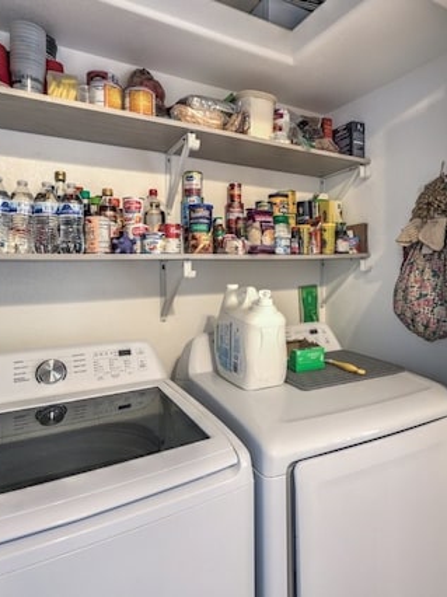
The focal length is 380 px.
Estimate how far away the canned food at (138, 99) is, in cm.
136.7
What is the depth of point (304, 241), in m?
1.818
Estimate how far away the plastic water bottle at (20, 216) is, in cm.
122.3
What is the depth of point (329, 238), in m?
1.881
